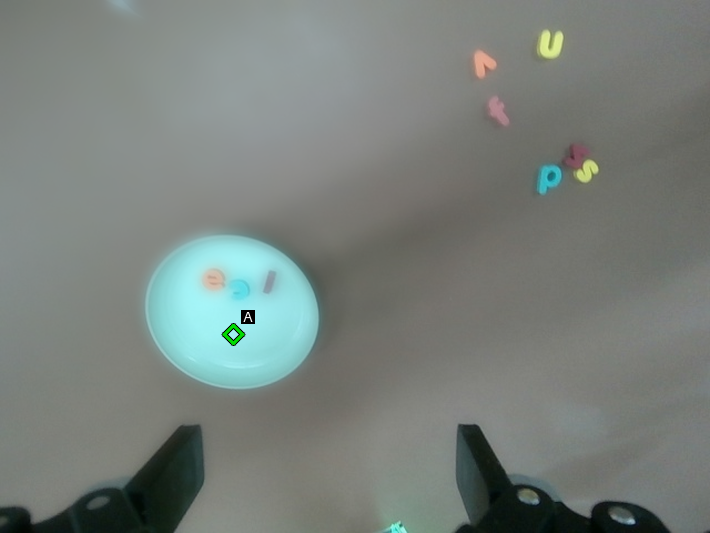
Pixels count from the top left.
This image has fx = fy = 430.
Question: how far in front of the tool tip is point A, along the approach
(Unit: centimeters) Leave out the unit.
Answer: 35.9

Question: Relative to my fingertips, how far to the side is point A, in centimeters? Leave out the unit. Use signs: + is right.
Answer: -14.3

